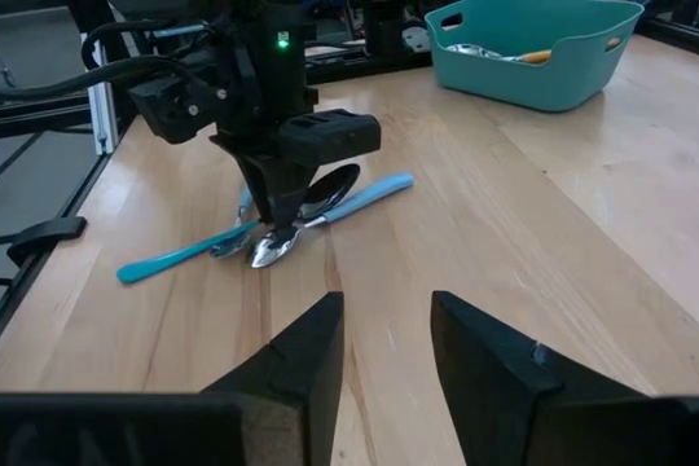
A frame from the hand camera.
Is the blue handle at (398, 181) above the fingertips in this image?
Yes.

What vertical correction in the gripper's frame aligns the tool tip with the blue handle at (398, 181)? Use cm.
Shift 2.7 centimeters down.

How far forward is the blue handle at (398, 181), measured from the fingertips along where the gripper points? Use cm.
Something like 24.9 centimeters.

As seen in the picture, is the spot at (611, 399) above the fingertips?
No.

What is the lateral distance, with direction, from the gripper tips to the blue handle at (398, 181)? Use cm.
Around 3.1 centimeters right.

